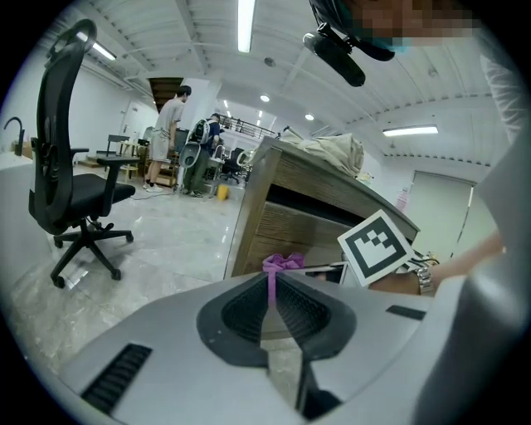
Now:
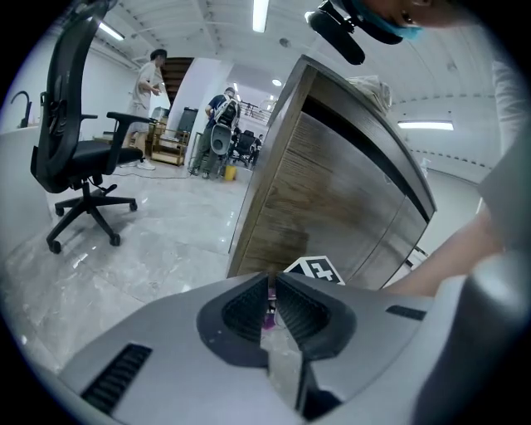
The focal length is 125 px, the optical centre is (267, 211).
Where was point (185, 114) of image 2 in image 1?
[176, 134]
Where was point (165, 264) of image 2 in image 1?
[165, 296]
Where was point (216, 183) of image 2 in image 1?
[209, 204]
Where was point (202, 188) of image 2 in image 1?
[195, 211]
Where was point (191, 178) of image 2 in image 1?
[183, 201]
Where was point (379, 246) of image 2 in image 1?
hidden
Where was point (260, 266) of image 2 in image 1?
hidden
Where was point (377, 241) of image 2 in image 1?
hidden
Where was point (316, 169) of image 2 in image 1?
[283, 244]
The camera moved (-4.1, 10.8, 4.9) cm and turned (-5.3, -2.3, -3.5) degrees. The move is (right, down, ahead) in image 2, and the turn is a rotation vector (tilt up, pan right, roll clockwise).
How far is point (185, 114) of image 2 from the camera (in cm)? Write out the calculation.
In image 1: (176, 134)
Lens distortion: too large to triangulate
Depth by eye ~ 219.4 cm
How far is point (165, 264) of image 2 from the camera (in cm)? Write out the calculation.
In image 1: (165, 296)
Lens distortion: too large to triangulate
Depth by eye ~ 48.1 cm
